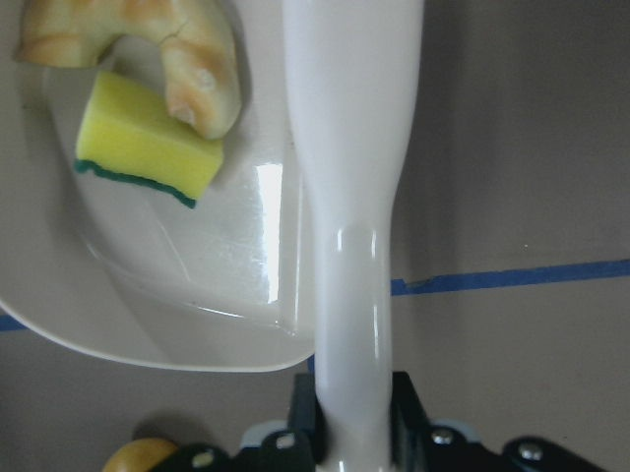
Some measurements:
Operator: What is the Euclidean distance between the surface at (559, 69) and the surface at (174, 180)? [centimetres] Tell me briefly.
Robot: Just about 20.5 cm.
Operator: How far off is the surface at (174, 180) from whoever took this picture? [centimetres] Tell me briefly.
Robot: 22.2 cm, roughly.
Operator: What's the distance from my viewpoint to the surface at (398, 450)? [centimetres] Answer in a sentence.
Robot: It's 14.0 cm away.
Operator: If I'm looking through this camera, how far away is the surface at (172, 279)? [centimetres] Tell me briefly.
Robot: Looks like 25.8 cm.
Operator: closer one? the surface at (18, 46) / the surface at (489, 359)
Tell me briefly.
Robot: Should be the surface at (18, 46).
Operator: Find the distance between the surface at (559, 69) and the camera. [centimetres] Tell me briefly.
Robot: Roughly 23.6 cm from the viewpoint.
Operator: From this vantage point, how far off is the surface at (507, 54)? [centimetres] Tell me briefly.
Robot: Around 23.4 cm.
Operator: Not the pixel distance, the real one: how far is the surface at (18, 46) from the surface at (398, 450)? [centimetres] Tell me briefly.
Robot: Around 24.6 cm.
